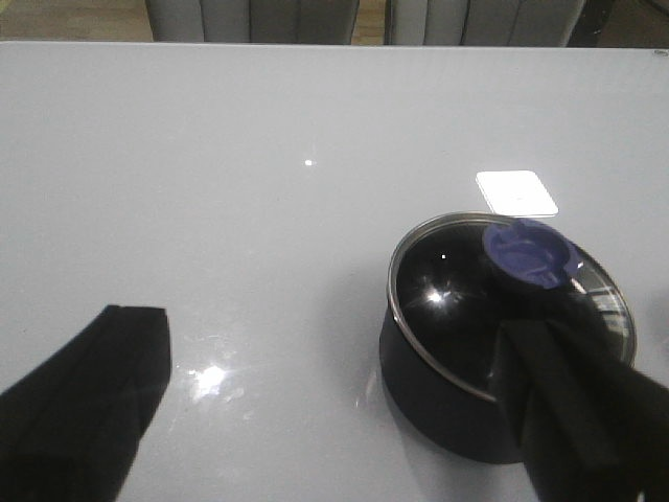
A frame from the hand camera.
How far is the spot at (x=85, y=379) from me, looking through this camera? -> 0.083m
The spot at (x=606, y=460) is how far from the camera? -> 0.071m
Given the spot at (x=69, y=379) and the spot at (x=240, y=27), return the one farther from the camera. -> the spot at (x=240, y=27)
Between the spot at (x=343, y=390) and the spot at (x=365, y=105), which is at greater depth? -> the spot at (x=365, y=105)
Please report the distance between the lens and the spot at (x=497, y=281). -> 0.341m
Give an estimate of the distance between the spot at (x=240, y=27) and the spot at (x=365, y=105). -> 0.686m
